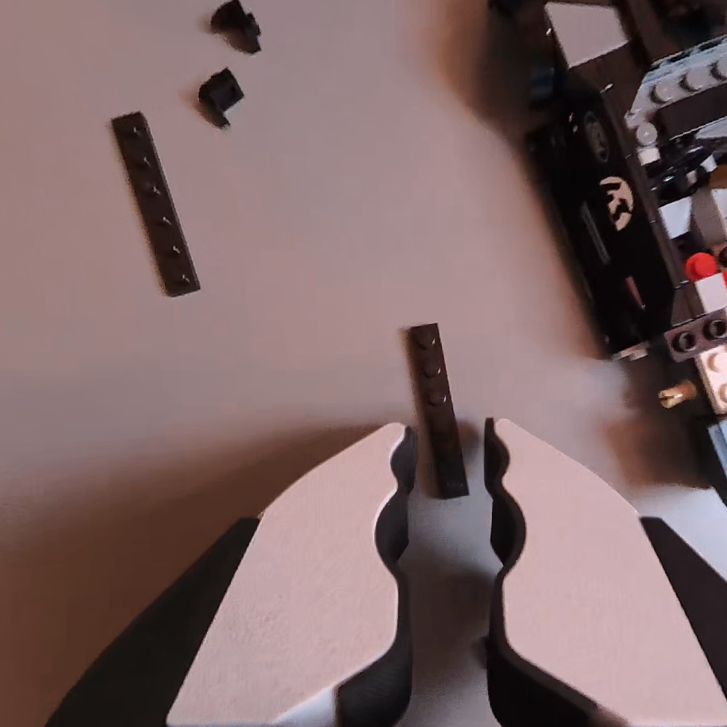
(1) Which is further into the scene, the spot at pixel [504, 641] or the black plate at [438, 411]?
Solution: the black plate at [438, 411]
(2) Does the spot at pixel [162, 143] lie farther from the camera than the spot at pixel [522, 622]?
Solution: yes
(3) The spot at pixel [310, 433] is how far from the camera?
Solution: 15.3 cm
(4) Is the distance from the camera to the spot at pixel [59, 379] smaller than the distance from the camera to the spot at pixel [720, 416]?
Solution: no
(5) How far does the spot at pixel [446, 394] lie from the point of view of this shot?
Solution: 14.6 cm
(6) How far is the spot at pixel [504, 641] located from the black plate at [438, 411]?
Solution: 8.5 cm
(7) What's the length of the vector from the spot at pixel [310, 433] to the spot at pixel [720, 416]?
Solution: 10.7 cm
